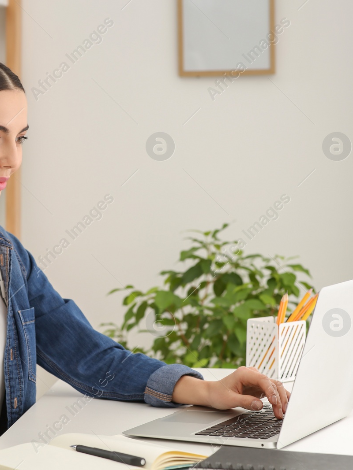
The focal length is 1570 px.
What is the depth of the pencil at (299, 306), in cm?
252.2
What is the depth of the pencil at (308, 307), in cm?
252.2
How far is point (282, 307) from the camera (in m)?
2.484
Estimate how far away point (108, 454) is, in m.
2.131
